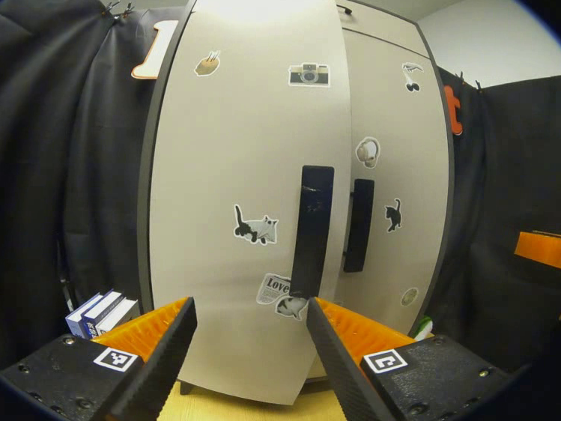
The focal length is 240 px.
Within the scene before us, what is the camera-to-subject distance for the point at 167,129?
125 mm

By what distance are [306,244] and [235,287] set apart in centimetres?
5.2

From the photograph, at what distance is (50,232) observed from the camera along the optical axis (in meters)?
0.22

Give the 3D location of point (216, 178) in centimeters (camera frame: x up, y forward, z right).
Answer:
(2.0, 13.1, -3.6)

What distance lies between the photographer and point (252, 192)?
0.13 meters

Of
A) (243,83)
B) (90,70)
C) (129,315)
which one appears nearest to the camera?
(243,83)

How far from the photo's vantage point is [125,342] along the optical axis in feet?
0.24

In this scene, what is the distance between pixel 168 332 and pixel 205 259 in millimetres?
57

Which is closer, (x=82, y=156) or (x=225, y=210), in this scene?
(x=225, y=210)

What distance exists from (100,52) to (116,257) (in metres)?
0.41

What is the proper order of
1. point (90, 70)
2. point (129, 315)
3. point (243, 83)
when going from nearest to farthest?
point (243, 83), point (129, 315), point (90, 70)

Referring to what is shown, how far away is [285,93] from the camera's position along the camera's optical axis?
13.0cm

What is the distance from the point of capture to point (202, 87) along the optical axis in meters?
0.12

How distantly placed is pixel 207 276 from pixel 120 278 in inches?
10.90

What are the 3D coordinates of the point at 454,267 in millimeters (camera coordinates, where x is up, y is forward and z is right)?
(-142, 401, 375)

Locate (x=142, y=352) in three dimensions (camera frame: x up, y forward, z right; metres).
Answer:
(-0.068, 0.070, -0.054)

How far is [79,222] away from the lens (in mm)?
261

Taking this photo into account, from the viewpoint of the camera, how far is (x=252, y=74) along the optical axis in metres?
0.13

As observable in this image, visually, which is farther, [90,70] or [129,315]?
[90,70]

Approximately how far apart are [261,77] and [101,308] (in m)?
0.25

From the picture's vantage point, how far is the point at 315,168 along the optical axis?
0.14 meters

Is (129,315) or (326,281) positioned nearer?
(326,281)

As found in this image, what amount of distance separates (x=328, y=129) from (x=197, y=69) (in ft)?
0.32
